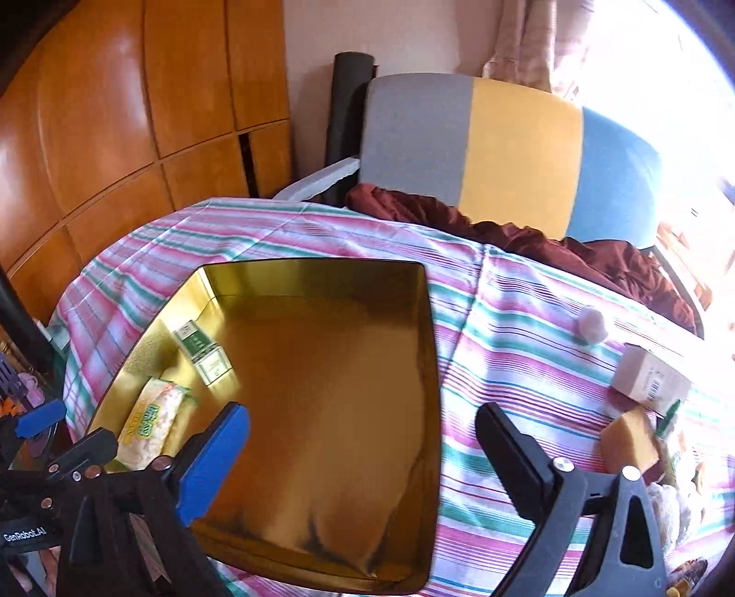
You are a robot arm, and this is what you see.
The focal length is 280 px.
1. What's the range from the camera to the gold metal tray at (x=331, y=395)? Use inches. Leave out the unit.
9.2
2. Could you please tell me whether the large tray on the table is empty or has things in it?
The tray has a couple of small items in it, but most of it is empty.
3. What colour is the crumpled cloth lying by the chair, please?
Dark reddish brown
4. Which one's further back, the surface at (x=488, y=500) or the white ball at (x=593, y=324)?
white ball at (x=593, y=324)
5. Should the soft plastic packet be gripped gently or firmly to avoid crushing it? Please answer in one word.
Gently
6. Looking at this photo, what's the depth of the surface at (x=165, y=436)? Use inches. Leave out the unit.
7.5
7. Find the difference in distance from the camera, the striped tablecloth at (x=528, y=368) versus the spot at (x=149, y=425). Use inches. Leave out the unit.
2.4
